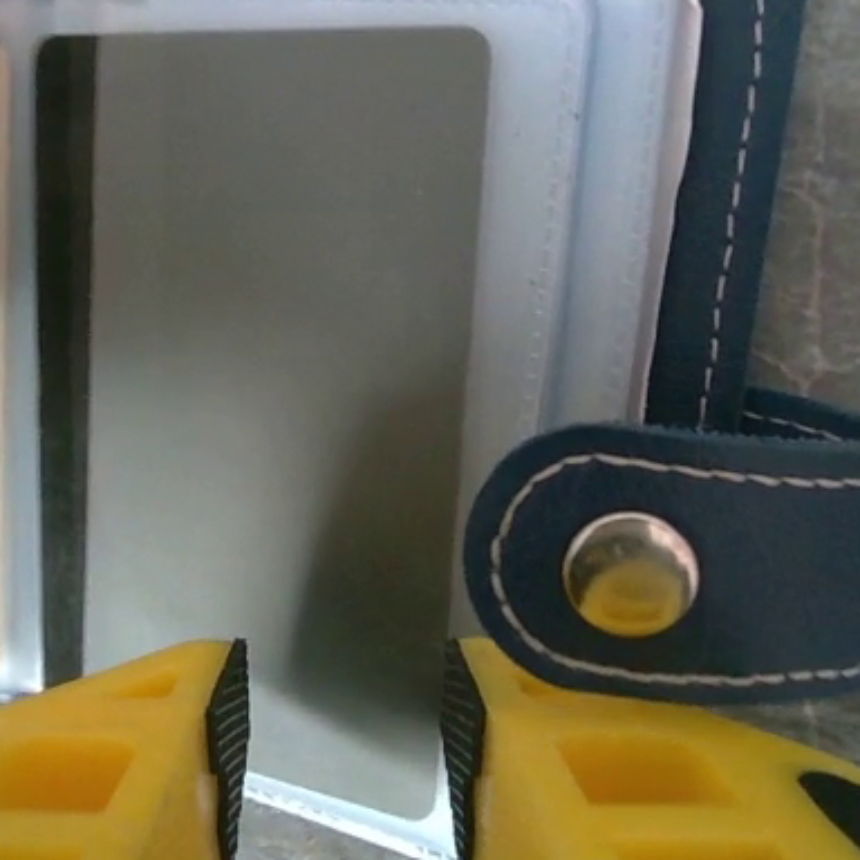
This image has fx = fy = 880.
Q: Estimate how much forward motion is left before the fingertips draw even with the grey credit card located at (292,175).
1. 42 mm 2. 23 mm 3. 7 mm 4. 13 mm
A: 2.
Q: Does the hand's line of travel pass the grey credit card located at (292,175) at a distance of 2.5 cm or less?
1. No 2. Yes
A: 1.
